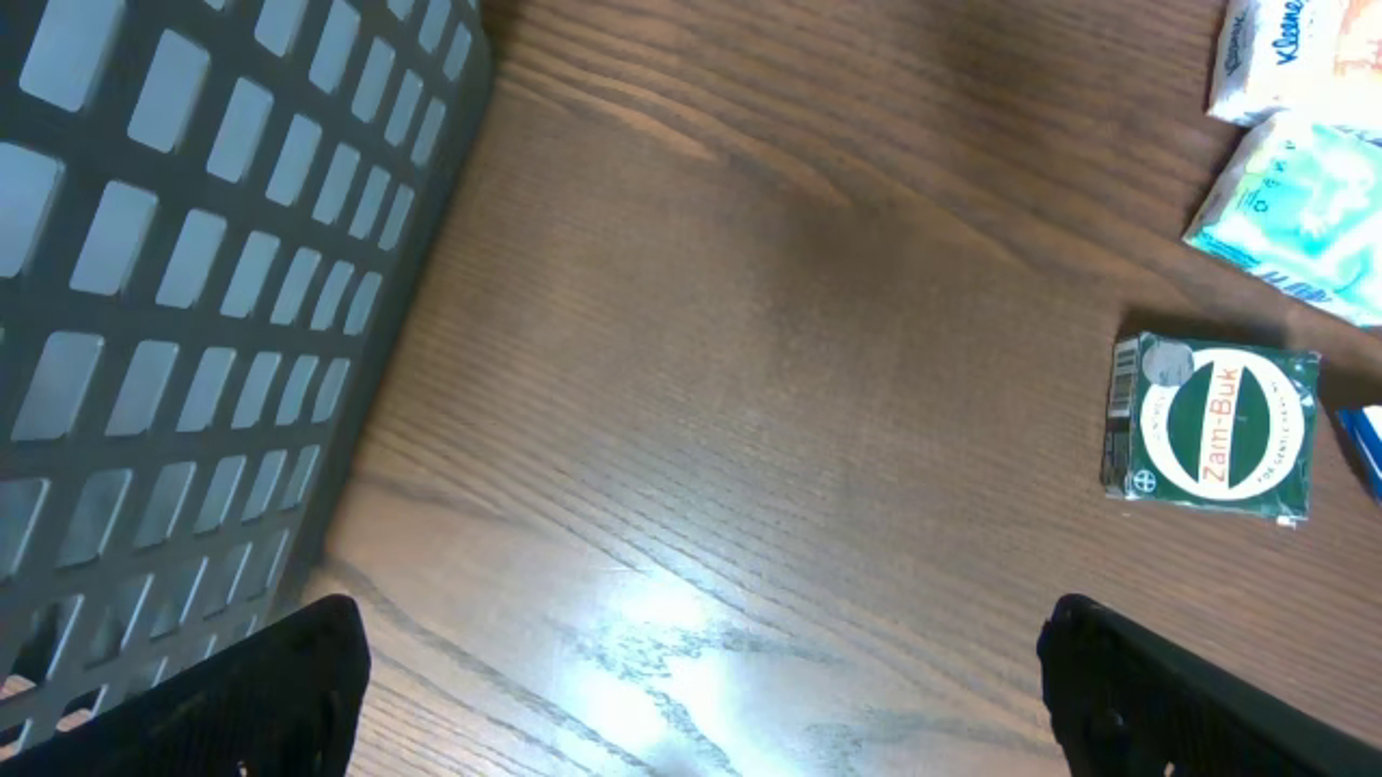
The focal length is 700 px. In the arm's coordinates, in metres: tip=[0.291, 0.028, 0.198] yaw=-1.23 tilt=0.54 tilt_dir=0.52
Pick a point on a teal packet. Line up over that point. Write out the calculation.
Teal packet: pixel (1288, 219)
Where the gripper would land: (743, 507)
Error right in the picture: about 0.198 m
Error up in the picture: about 0.110 m
Picture right, in the arm's axes = (cos(yaw), sin(yaw)) = (cos(-1.23), sin(-1.23)) = (0.334, -0.942)
Picture up, in the arm's axes = (-sin(yaw), cos(yaw)) = (0.942, 0.334)
Move = error right * picture right + error up * picture up = 0.198 * (0.334, -0.942) + 0.110 * (0.942, 0.334) = (0.170, -0.150) m
Target = tip + move = (0.291, 0.028) + (0.170, -0.150) = (0.461, -0.122) m
Length of the move = sqrt(0.170^2 + (-0.150)^2) = 0.227 m
Lined up to begin with (within 0.02 m)? 0.227 >= 0.02, so no
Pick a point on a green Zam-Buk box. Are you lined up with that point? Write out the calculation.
Green Zam-Buk box: pixel (1212, 400)
Where the gripper would land: (743, 507)
Error right in the picture: about 0.174 m
Error up in the picture: about 0.044 m
Picture right, in the arm's axes = (cos(yaw), sin(yaw)) = (cos(-1.23), sin(-1.23)) = (0.334, -0.942)
Picture up, in the arm's axes = (-sin(yaw), cos(yaw)) = (0.942, 0.334)
Move = error right * picture right + error up * picture up = 0.174 * (0.334, -0.942) + 0.044 * (0.942, 0.334) = (0.100, -0.149) m
Target = tip + move = (0.291, 0.028) + (0.100, -0.149) = (0.391, -0.121) m
Length of the move = sqrt(0.100^2 + (-0.149)^2) = 0.179 m
Lined up (within 0.02 m)? 0.179 >= 0.02, so no
